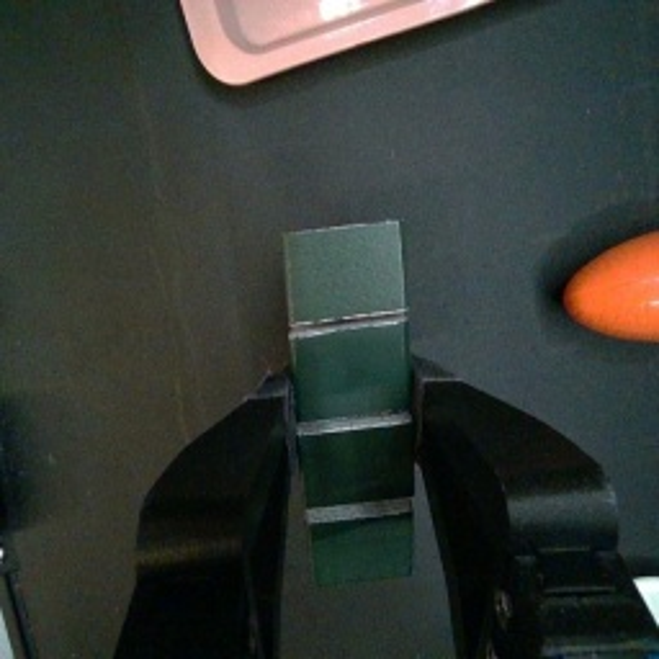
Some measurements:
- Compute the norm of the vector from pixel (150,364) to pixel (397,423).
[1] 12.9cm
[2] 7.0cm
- [1] 12.9cm
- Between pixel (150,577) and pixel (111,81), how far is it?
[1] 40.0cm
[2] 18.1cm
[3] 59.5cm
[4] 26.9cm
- [2] 18.1cm
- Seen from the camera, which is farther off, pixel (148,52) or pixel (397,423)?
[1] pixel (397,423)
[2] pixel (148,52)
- [2] pixel (148,52)
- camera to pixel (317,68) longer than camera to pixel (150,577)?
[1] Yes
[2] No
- [1] Yes
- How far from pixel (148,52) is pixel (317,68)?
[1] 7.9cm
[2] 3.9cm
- [1] 7.9cm
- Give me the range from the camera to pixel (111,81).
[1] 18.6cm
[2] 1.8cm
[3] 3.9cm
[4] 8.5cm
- [1] 18.6cm
